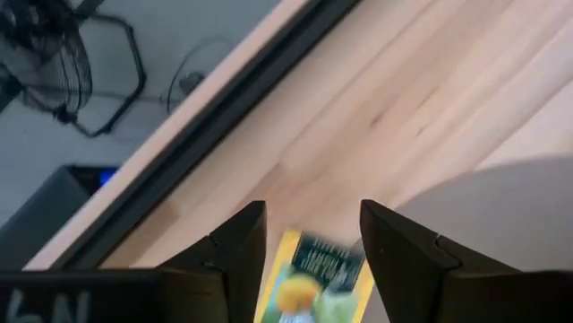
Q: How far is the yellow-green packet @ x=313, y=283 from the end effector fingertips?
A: Distance from the claw tips to the yellow-green packet @ x=313, y=283 is estimated at 94 millimetres.
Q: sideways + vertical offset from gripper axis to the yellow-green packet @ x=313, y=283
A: In the gripper frame, pointing the fingers straight at the yellow-green packet @ x=313, y=283 calls for a shift of 6 millimetres to the right and 79 millimetres down.
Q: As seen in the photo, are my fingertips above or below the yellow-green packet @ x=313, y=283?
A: The fingertips appear above the yellow-green packet @ x=313, y=283 in the photo.
